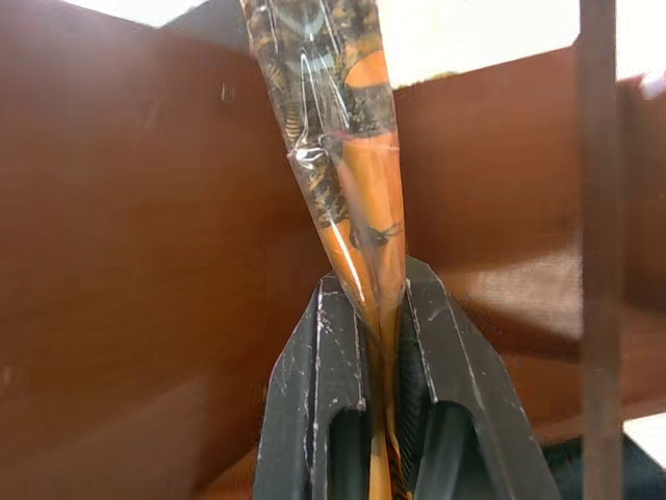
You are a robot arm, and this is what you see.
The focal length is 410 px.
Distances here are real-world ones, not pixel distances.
The distance of the point at (367, 380) from the point at (332, 132) is about 41 mm.
The camera is separated from the point at (296, 333) by 72 mm.
The point at (453, 471) lies at roughly 63 mm from the camera.
Seen from the camera, the point at (340, 241) lies at a depth of 71 mm.
